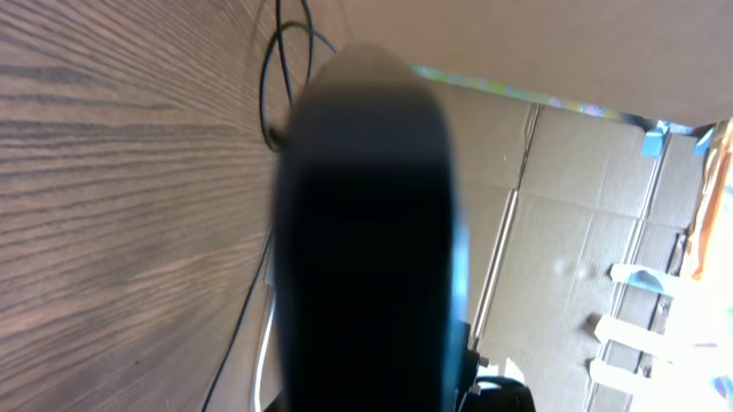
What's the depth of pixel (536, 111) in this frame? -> Close to 899 mm.
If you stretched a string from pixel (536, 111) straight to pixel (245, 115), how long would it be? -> Estimated: 765 mm.
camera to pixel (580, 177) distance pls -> Looks like 899 mm.
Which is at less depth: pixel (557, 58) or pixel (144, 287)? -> Pixel (144, 287) is closest.
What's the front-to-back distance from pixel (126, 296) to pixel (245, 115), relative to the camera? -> Pixel (245, 115) is 117 mm farther back.
